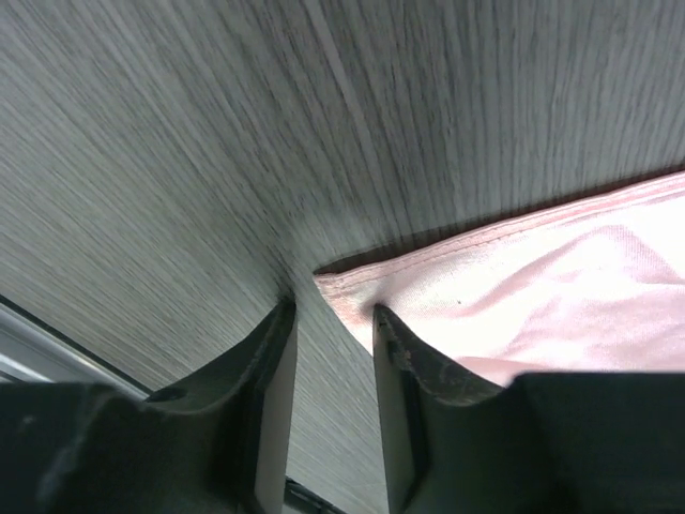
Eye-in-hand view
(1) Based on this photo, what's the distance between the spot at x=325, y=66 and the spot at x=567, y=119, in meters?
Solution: 0.054
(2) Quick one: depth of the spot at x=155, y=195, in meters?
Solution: 0.110
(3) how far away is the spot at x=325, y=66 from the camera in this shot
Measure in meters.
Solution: 0.084
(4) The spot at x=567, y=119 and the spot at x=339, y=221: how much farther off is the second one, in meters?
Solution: 0.024
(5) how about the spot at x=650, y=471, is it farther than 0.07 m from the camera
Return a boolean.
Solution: false
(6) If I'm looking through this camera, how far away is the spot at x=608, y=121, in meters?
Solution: 0.092
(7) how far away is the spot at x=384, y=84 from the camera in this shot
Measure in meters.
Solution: 0.087
